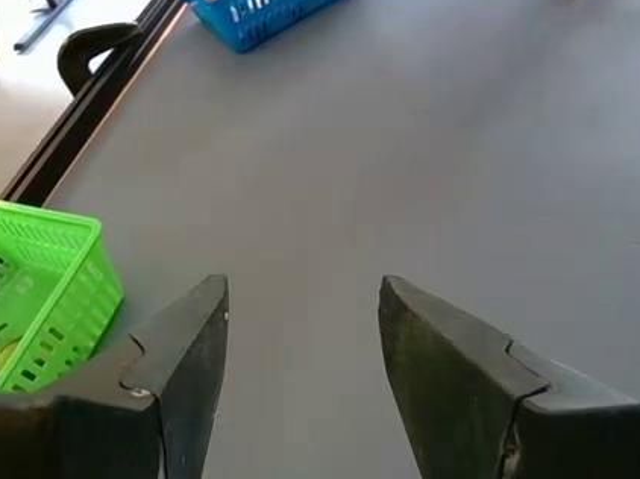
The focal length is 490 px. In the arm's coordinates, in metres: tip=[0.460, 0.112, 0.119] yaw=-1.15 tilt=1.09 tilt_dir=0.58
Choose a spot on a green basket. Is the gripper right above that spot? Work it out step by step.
Green basket: pixel (8, 266)
Going straight down, the gripper lands at: (375, 450)
Gap right in the picture ≈ -0.214 m
Gap up in the picture ≈ 0.121 m
Picture right, in the arm's axes = (cos(yaw), sin(yaw)) = (cos(-1.15), sin(-1.15)) = (0.408, -0.913)
Picture up, in the arm's axes = (-sin(yaw), cos(yaw)) = (0.913, 0.408)
Move = gap right × picture right + gap up × picture up = -0.214 × (0.408, -0.913) + 0.121 × (0.913, 0.408) = (0.023, 0.245) m
Target = tip + move = (0.460, 0.112) + (0.023, 0.245) = (0.483, 0.357) m
Length of the move = √(0.023² + 0.245²) = 0.246 m
Lined up (within 0.02 m)? 0.246 ≥ 0.02, so no
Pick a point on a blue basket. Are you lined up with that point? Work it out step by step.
Blue basket: pixel (254, 9)
Going straight down, the gripper lands at: (375, 450)
Gap right in the picture ≈ -0.044 m
Gap up in the picture ≈ 0.311 m
Picture right, in the arm's axes = (cos(yaw), sin(yaw)) = (cos(-1.15), sin(-1.15)) = (0.408, -0.913)
Picture up, in the arm's axes = (-sin(yaw), cos(yaw)) = (0.913, 0.408)
Move = gap right × picture right + gap up × picture up = -0.044 × (0.408, -0.913) + 0.311 × (0.913, 0.408) = (0.266, 0.167) m
Target = tip + move = (0.460, 0.112) + (0.266, 0.167) = (0.726, 0.279) m
Length of the move = √(0.266² + 0.167²) = 0.314 m
Lined up (within 0.02 m)? 0.314 ≥ 0.02, so no
